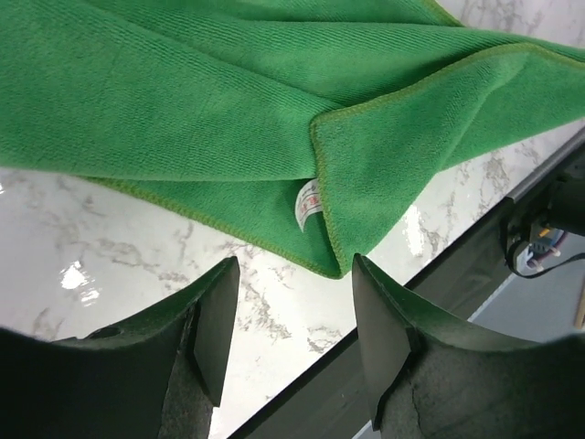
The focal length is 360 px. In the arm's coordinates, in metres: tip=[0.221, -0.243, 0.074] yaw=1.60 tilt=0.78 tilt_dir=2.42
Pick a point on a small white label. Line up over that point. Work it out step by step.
Small white label: at (307, 205)
Spot straight below the gripper: (232, 224)
Gap right in the picture: about 0.044 m
Gap up in the picture: about 0.006 m
Picture right, in the arm's axes = (cos(yaw), sin(yaw)) = (cos(1.60), sin(1.60)) = (-0.029, 1.000)
Picture up, in the arm's axes = (-sin(yaw), cos(yaw)) = (-1.000, -0.029)
Move = gap right * picture right + gap up * picture up = 0.044 * (-0.029, 1.000) + 0.006 * (-1.000, -0.029) = (-0.007, 0.044) m
Target = tip + move = (0.221, -0.243) + (-0.007, 0.044) = (0.214, -0.199) m
Length of the move = sqrt((-0.007)^2 + 0.044^2) = 0.045 m
Lined up before moving (within 0.02 m)? 0.045 >= 0.02, so no
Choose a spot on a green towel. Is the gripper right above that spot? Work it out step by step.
Green towel: at (204, 109)
Spot straight below the gripper: (232, 224)
Gap right in the picture: about -0.013 m
Gap up in the picture: about 0.061 m
Picture right, in the arm's axes = (cos(yaw), sin(yaw)) = (cos(1.60), sin(1.60)) = (-0.029, 1.000)
Picture up, in the arm's axes = (-sin(yaw), cos(yaw)) = (-1.000, -0.029)
Move = gap right * picture right + gap up * picture up = -0.013 * (-0.029, 1.000) + 0.061 * (-1.000, -0.029) = (-0.061, -0.015) m
Target = tip + move = (0.221, -0.243) + (-0.061, -0.015) = (0.160, -0.258) m
Length of the move = sqrt((-0.061)^2 + (-0.015)^2) = 0.063 m
Lined up (within 0.02 m)? 0.063 >= 0.02, so no
